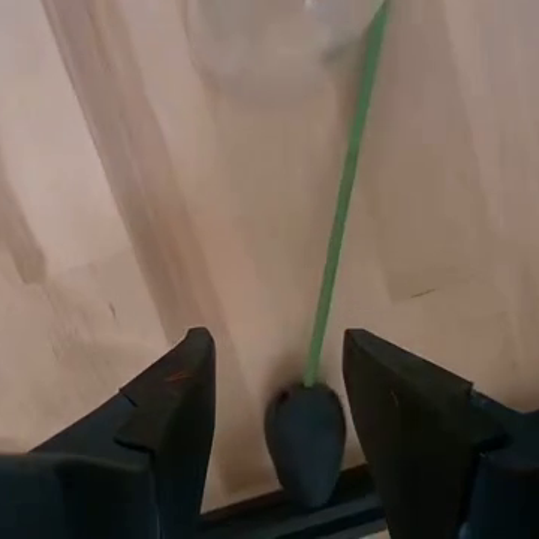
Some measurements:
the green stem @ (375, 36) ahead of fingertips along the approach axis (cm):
10.0
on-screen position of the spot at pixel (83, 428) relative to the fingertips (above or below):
below
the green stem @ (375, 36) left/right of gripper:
right
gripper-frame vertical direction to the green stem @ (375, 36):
up
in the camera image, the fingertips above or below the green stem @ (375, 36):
below
